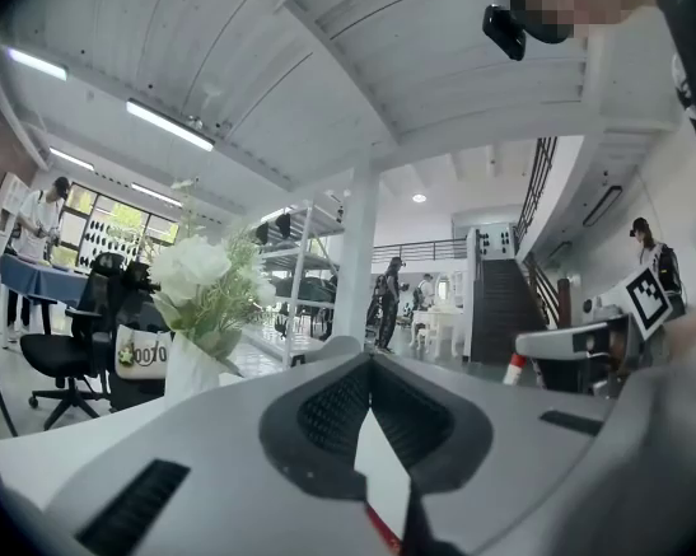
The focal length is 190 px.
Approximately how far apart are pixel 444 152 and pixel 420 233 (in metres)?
6.41

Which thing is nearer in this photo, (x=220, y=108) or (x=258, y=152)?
(x=220, y=108)

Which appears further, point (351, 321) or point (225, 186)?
point (225, 186)

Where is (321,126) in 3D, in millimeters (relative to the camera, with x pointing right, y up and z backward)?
(-337, 1703, -1803)

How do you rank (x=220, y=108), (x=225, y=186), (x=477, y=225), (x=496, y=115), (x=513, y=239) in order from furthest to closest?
1. (x=477, y=225)
2. (x=513, y=239)
3. (x=225, y=186)
4. (x=220, y=108)
5. (x=496, y=115)

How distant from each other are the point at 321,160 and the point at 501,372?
3.76m

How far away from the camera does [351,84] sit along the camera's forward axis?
112.1 centimetres

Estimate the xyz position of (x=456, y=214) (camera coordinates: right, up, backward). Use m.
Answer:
(4.799, 2.808, -7.464)

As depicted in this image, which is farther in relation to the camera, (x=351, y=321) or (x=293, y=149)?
(x=293, y=149)

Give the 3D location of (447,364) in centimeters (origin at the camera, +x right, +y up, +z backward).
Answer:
(145.3, -132.5, -254.5)

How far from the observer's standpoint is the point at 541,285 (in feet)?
10.00

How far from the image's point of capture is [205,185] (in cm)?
310.4

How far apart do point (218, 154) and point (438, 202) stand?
7788 millimetres

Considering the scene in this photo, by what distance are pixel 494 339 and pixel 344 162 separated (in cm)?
414.3

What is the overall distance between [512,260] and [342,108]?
246.93 inches

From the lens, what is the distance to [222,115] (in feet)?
5.25

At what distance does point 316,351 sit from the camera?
58.33 inches

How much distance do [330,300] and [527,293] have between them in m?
4.77

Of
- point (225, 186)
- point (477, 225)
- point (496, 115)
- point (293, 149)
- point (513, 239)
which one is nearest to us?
point (496, 115)

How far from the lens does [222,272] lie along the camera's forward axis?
147mm

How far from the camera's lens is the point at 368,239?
1895 millimetres

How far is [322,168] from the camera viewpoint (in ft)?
8.22

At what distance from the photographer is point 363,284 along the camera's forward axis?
1815 mm
